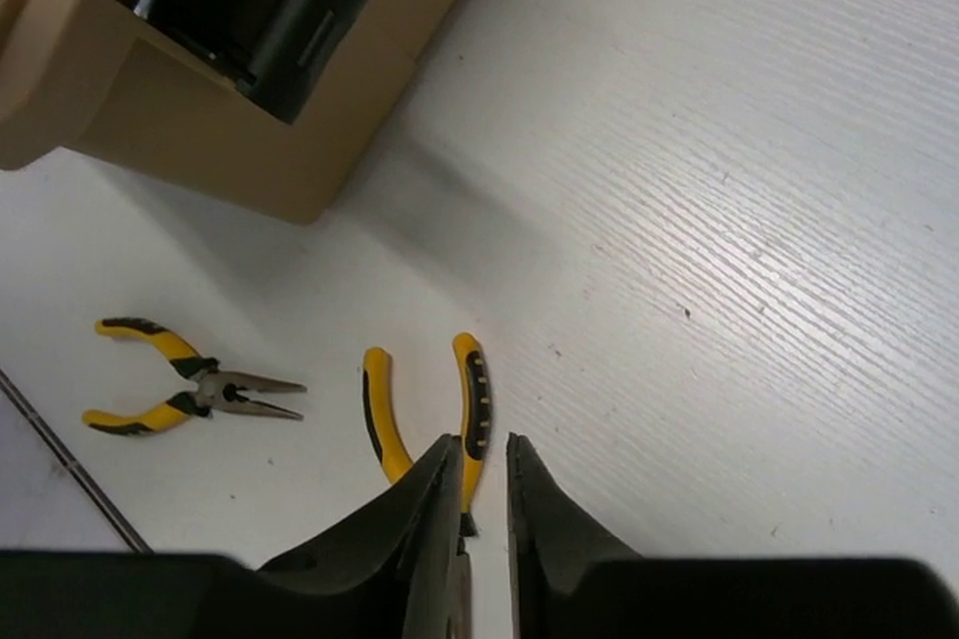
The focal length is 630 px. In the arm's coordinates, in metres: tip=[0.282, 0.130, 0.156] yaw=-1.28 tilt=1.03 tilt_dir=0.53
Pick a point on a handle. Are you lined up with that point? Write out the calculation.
Handle: pixel (376, 394)
Going straight down, the gripper lands at: (612, 446)
Gap right in the picture ≈ -0.117 m
Gap up in the picture ≈ 0.025 m
Picture right, in the arm's axes = (cos(yaw), sin(yaw)) = (cos(-1.28), sin(-1.28)) = (0.287, -0.958)
Picture up, in the arm's axes = (-sin(yaw), cos(yaw)) = (0.958, 0.287)
Move = gap right · picture right + gap up · picture up = -0.117 · (0.287, -0.958) + 0.025 · (0.958, 0.287) = (-0.010, 0.119) m
Target = tip + move = (0.282, 0.130) + (-0.010, 0.119) = (0.272, 0.249) m
Distance to move = √((-0.010)² + 0.119²) = 0.119 m
Lined up (within 0.02 m)? 0.119 ≥ 0.02, so no
